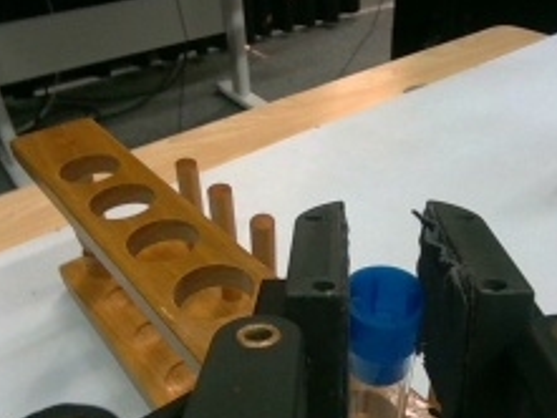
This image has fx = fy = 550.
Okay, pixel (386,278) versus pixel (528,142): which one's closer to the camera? Pixel (386,278), by the look of it.
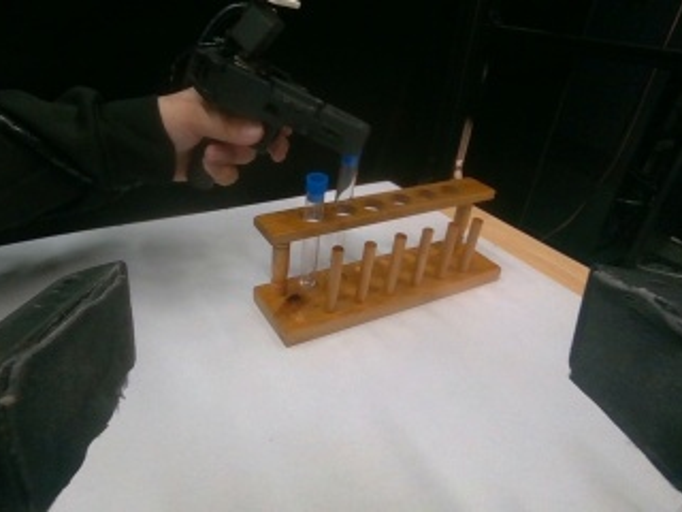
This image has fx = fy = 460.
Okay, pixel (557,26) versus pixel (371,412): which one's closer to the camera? Pixel (371,412), by the look of it.
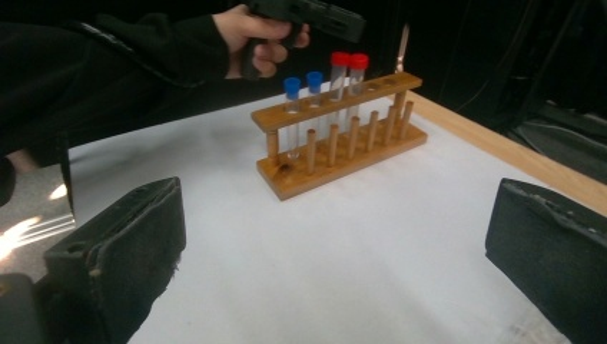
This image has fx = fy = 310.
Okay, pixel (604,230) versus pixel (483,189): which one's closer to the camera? Pixel (604,230), by the look of it.
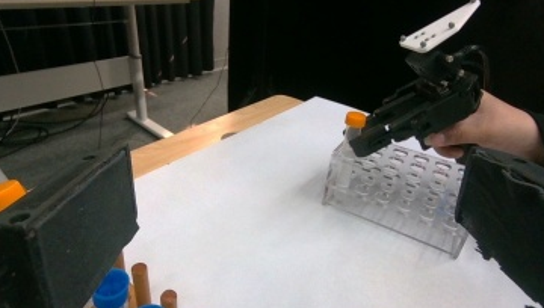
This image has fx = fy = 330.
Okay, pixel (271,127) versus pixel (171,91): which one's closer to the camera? Pixel (271,127), by the look of it.
